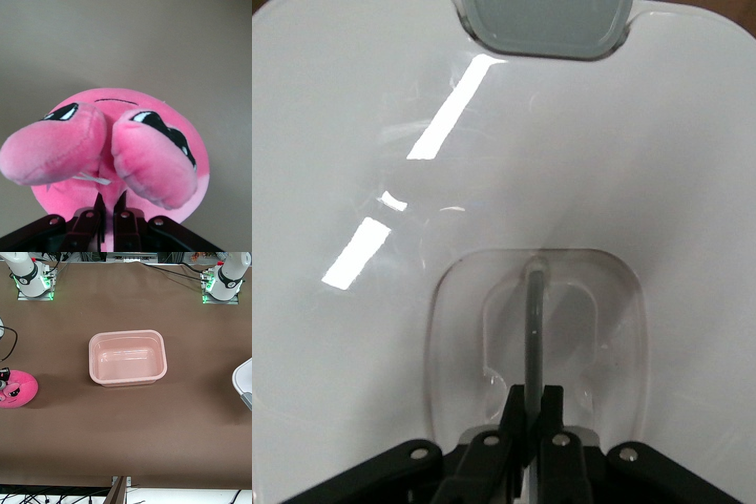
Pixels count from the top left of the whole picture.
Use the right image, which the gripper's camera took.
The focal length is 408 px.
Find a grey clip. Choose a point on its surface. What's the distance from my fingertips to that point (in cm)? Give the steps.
Where the fingertips would meet: at (535, 410), depth ≈ 16.4 cm
Grey clip: at (542, 26), depth ≈ 16.8 cm
Ahead = object depth − fingertip depth = 16.8 − 16.4 = 0.4 cm
Right of the fingertips ≈ 0.3 cm
Down from the fingertips ≈ -15.8 cm
Straight-line distance = √(ahead² + right² + down²) = √(0.4² + 0.3² + (-15.8)²) = 15.8 cm
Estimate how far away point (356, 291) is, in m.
0.18
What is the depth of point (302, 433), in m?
0.18
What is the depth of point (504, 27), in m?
0.17
